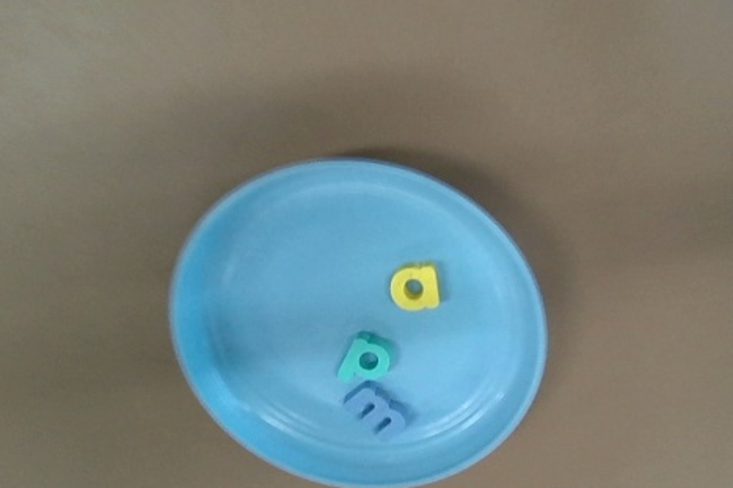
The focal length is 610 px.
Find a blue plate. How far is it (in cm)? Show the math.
Location: (286, 269)
Opposite edges: (171, 324), (545, 324)
Span in the image = 545 - 171 = 374 px
Real span ~ 19.7 cm
Distance from the camera = focal length * real span / span in the image = 610 * 19.7 / 374 = 32.1 cm
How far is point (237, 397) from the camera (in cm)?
35.6
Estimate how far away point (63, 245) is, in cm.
33.8
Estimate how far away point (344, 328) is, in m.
0.34
